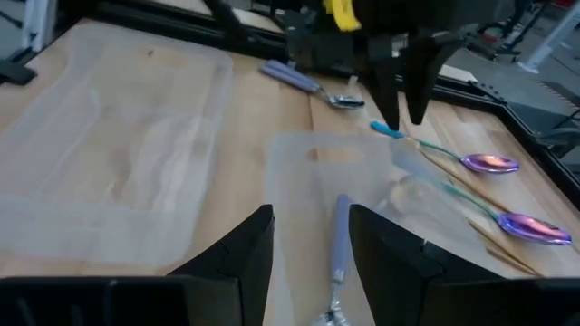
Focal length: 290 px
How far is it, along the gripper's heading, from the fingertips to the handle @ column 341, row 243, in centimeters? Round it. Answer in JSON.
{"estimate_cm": 13}
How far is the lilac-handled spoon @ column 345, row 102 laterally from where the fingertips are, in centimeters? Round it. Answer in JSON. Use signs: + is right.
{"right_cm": 7}
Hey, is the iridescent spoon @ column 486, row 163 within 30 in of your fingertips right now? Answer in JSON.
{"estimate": true}
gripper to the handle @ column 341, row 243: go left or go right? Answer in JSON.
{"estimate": "right"}
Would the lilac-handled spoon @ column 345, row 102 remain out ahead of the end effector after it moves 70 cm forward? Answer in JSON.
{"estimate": false}
